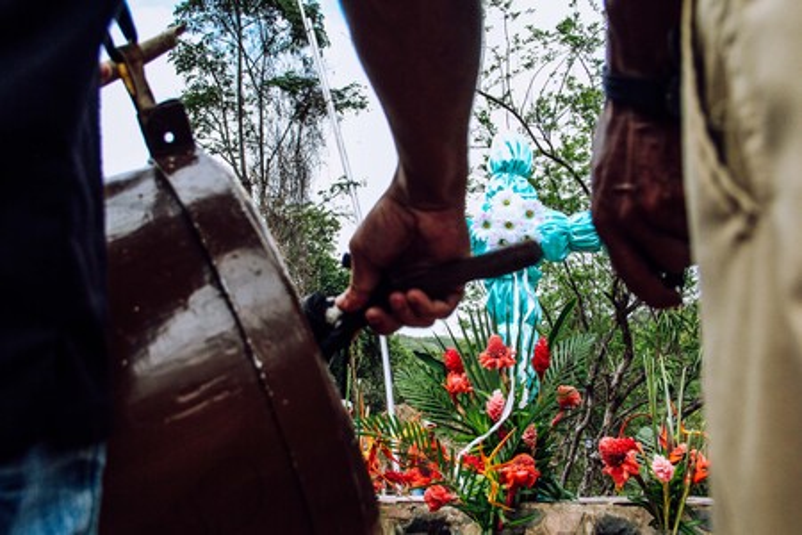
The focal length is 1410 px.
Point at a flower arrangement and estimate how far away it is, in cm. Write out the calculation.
Position in the image: (508, 220)
Endpoints: (473, 230), (544, 209)
Span in pixels = √((544 − 473)² + (230 − 209)²) = 74 px
Actual span ≈ 24.7 cm
Depth = focal length × actual span ÷ span in pixels = 1410 × 24.7 ÷ 74 = 470.6 cm
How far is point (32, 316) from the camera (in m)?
1.70
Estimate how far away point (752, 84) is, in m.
1.55
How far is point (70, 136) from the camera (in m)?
1.73
